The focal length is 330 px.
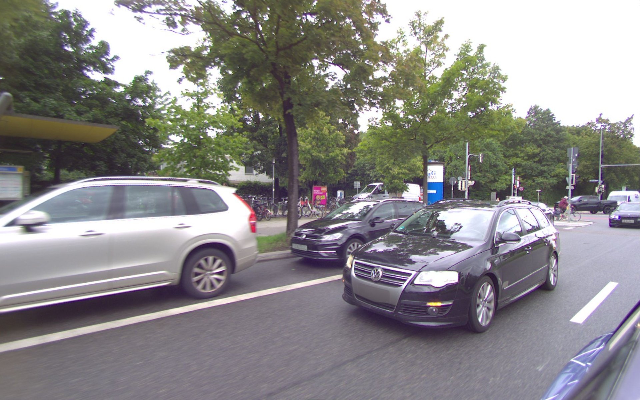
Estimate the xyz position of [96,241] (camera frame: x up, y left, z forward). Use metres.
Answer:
(-0.53, 2.68, 4.04)

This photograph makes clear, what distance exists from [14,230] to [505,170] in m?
56.3

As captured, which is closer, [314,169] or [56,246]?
[56,246]

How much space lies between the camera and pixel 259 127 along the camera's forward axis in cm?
2772

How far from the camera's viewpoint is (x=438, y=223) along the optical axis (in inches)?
235

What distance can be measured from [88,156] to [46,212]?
1992cm

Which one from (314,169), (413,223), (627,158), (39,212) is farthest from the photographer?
(627,158)

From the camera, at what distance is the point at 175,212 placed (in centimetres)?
471

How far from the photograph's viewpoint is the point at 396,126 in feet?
41.0

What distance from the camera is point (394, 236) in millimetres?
4727

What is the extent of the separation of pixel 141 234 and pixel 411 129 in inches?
464

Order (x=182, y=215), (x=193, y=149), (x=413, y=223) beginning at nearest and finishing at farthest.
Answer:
1. (x=182, y=215)
2. (x=413, y=223)
3. (x=193, y=149)

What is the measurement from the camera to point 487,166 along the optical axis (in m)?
48.6

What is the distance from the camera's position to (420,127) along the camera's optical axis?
43.4 ft

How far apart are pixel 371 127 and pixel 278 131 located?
2034cm

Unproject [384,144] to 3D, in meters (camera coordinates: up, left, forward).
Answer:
(1.92, -2.66, 12.86)

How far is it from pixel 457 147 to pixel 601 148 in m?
20.3

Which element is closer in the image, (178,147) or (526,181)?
(178,147)

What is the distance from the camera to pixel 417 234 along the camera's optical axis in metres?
4.66

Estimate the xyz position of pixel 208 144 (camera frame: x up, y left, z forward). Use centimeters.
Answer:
(220, 479, 1472)

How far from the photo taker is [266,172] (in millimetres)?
28263

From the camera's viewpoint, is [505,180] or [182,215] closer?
[182,215]

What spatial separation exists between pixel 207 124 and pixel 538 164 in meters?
54.3
